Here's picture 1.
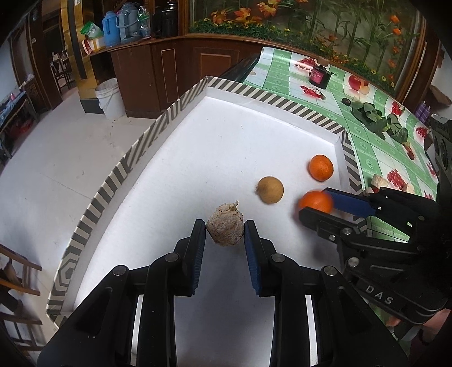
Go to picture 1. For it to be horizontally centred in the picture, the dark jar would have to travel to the left.
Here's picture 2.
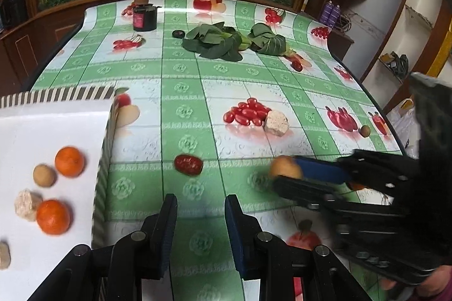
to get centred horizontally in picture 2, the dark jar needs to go right.
